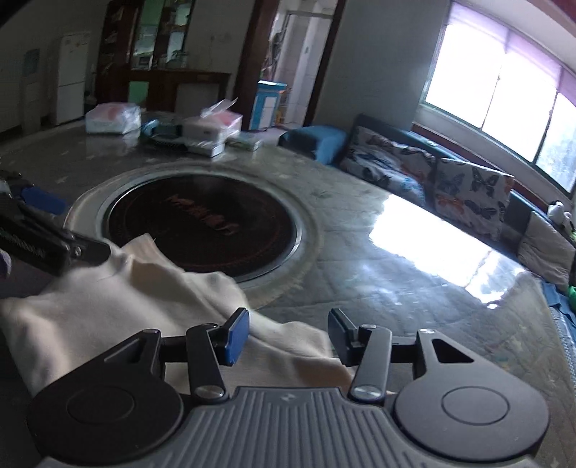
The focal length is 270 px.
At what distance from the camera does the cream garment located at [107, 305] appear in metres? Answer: 0.16
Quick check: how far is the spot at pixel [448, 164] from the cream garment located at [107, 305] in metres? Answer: 1.95
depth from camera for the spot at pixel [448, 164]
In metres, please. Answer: 1.53
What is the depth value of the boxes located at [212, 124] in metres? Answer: 0.46
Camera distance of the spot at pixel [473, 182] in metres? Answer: 1.46
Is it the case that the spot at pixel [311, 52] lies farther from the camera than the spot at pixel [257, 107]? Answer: Yes.
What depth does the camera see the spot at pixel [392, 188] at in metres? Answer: 1.51
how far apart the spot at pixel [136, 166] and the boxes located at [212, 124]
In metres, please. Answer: 0.18
